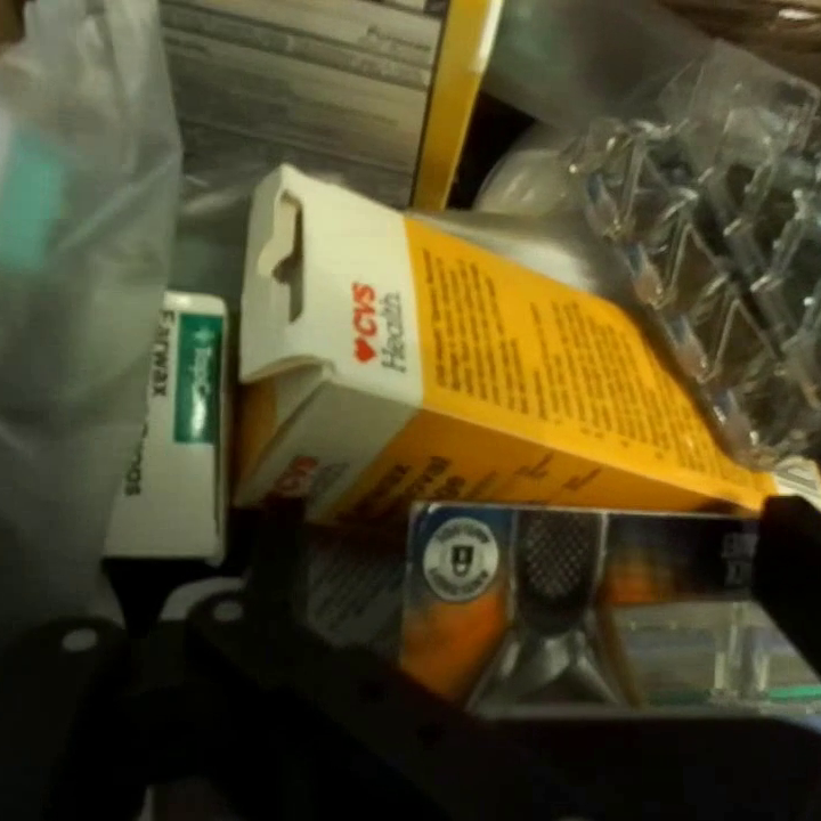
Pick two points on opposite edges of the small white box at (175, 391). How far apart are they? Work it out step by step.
Actual size ≈ 4.3 cm
Opposite edges: (164, 560), (182, 292)
Size in pixels = √((182 - 164)² + (560 - 292)²) = 269 px
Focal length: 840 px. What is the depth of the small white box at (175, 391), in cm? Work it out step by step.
Distance from the camera = focal length × actual size / size in pixels = 840 × 4.3 / 269 = 13.4 cm
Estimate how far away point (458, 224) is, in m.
0.175
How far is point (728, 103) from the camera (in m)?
0.183
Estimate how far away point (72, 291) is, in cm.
11.9
